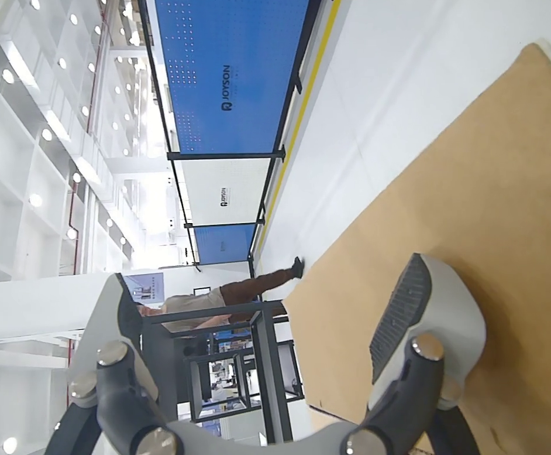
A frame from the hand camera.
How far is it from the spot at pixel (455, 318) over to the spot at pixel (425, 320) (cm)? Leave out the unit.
0.9
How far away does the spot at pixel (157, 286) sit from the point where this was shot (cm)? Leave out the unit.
440.4
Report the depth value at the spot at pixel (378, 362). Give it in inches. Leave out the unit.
3.3
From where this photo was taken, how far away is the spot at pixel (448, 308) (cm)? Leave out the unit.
7.5
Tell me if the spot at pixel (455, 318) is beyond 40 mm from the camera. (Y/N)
Y
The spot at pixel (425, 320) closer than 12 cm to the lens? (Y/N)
Y
